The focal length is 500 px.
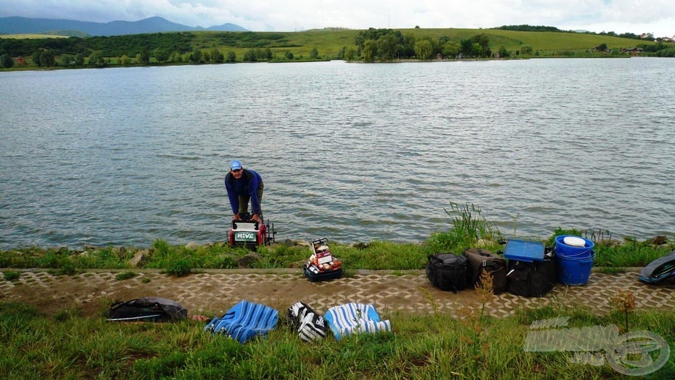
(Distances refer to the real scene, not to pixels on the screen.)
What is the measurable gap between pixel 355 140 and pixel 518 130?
1111 cm

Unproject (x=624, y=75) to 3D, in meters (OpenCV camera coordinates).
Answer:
(45.20, -18.10, 79.19)

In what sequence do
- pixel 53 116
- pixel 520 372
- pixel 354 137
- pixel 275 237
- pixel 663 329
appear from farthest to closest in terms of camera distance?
pixel 53 116 > pixel 354 137 > pixel 275 237 > pixel 663 329 > pixel 520 372

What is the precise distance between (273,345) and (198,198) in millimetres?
15561

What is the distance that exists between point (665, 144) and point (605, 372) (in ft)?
90.5

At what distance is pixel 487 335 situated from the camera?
6.21 metres

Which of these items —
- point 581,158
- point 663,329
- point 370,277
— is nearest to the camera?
point 663,329

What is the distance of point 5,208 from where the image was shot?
66.4ft

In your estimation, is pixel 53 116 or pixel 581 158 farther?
pixel 53 116

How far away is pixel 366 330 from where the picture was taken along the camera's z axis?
667 cm

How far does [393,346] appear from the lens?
595cm

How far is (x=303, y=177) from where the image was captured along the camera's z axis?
23203 mm

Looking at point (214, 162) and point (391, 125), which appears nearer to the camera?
point (214, 162)

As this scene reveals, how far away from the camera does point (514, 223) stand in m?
16.9

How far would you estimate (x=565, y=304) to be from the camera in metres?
8.30

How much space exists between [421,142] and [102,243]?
770 inches

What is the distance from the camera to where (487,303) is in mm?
8641

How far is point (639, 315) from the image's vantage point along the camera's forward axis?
7215 mm

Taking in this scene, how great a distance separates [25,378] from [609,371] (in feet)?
19.8

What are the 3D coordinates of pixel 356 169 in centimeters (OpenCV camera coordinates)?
(91, -102, 2452)

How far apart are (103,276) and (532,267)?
8413mm

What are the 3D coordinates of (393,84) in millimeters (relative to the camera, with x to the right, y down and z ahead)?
(8722, -16294, 77688)

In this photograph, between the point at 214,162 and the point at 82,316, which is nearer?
the point at 82,316
